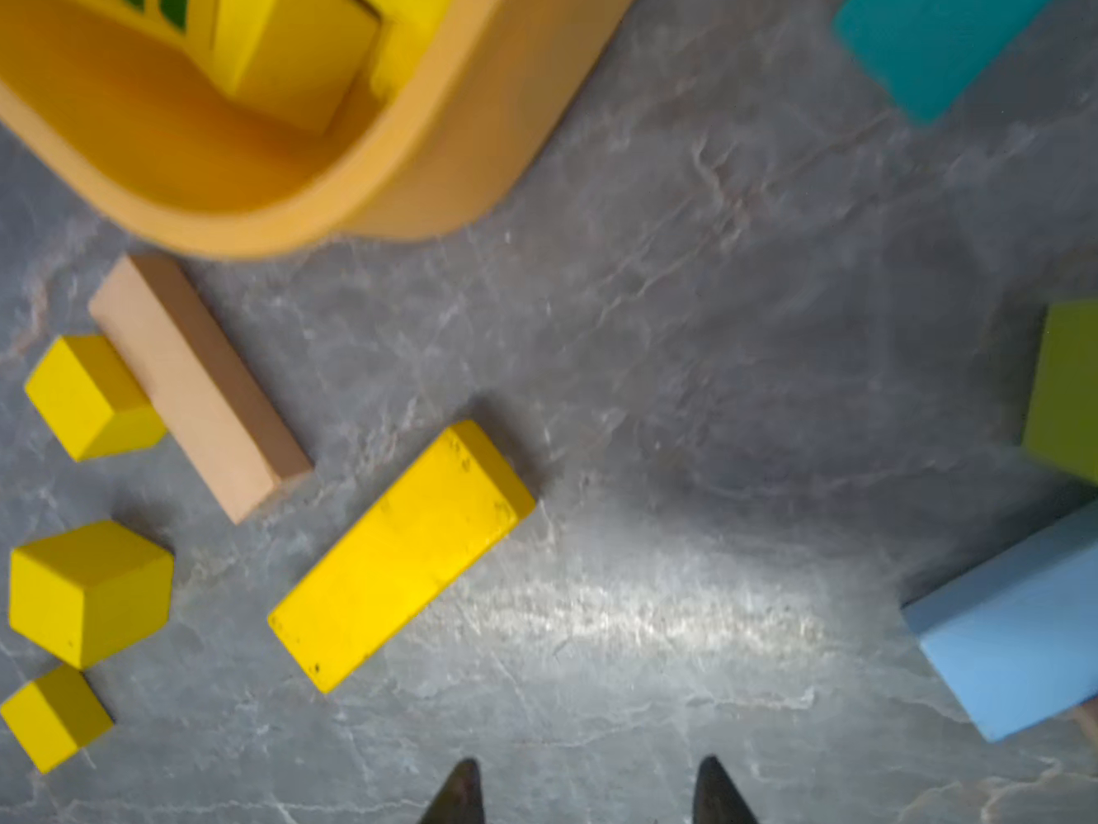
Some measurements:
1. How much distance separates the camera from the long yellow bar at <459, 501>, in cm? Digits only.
14.7
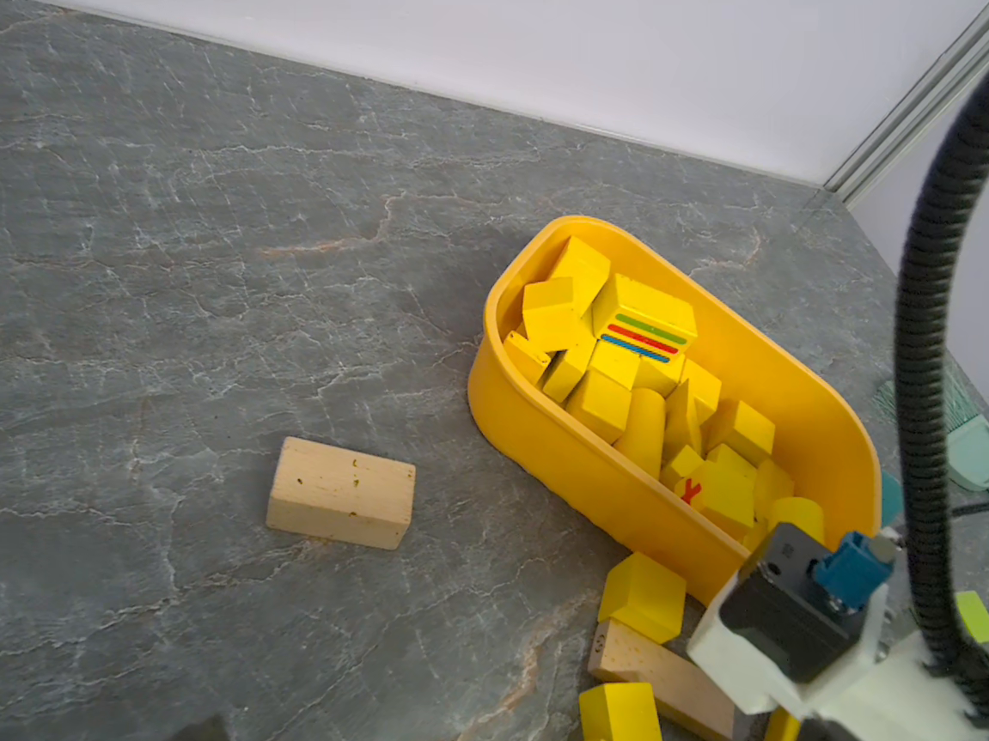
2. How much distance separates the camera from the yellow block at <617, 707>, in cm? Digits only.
25.3
